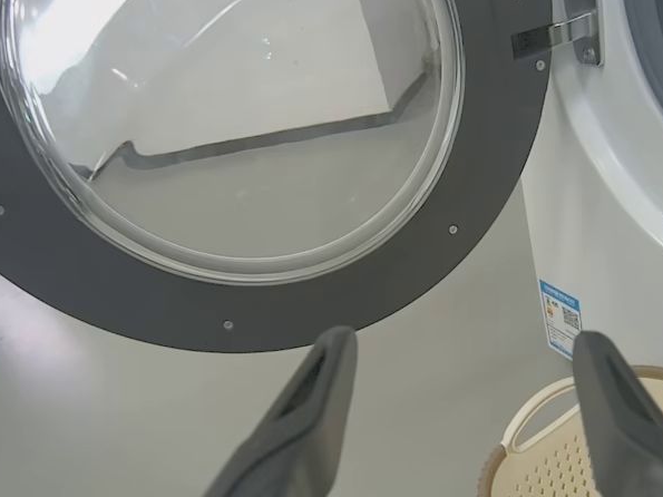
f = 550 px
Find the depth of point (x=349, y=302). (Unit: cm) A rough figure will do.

Roughly 47 cm.

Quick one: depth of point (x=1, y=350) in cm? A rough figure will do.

Roughly 117 cm.

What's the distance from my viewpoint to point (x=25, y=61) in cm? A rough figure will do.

Roughly 36 cm.

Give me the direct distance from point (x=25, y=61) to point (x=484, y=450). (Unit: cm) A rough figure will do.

Roughly 53 cm.

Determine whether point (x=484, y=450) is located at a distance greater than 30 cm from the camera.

Yes.

